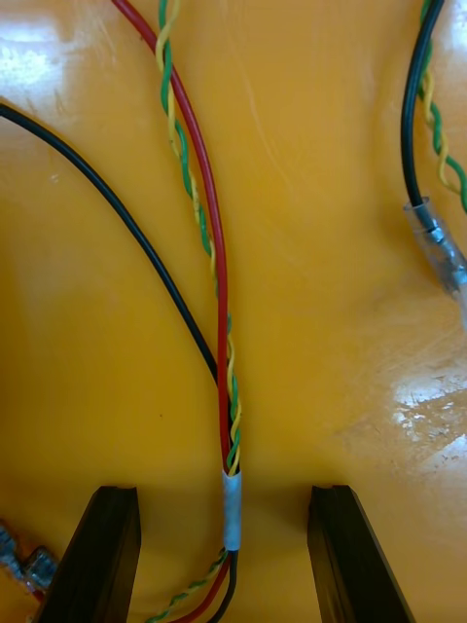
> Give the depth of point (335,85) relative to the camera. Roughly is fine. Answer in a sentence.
The depth of point (335,85) is 7 cm.
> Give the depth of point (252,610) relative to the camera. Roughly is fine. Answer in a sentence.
The depth of point (252,610) is 11 cm.
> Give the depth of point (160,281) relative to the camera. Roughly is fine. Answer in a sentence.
The depth of point (160,281) is 8 cm.
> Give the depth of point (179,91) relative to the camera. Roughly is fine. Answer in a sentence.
The depth of point (179,91) is 7 cm.
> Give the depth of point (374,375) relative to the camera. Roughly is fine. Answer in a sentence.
The depth of point (374,375) is 9 cm.
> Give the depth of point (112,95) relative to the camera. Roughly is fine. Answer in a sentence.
The depth of point (112,95) is 7 cm.
